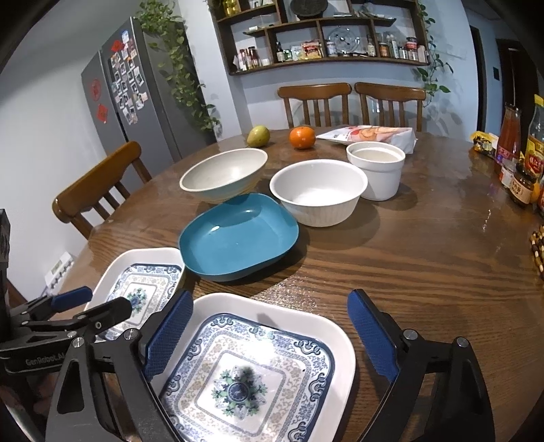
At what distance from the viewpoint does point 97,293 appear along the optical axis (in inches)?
7.82

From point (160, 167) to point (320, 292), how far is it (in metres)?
1.392

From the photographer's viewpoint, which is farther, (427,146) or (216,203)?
(427,146)

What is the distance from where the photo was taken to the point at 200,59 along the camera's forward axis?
100.4 cm

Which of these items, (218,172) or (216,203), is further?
(218,172)

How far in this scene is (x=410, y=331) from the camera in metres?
0.067

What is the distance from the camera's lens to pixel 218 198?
0.270 metres

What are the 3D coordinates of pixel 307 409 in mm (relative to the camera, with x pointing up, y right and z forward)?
(-118, 25, 102)

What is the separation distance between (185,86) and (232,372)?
148.8cm

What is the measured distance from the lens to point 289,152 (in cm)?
44.9

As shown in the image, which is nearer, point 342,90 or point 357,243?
point 357,243

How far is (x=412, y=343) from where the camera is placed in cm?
6.0

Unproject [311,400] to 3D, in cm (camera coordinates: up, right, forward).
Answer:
(-11.4, 2.8, 10.6)

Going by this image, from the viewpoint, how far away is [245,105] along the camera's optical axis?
1321 mm

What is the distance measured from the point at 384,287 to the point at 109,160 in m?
0.770

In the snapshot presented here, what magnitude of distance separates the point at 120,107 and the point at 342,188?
151.7cm

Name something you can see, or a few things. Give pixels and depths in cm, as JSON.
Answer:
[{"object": "smaller", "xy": [140, 294], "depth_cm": 20.6}, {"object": "plain teal oval dish", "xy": [238, 238], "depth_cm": 25.1}, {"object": "orange fruit", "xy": [302, 137], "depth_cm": 42.3}]

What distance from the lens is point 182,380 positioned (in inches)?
5.07
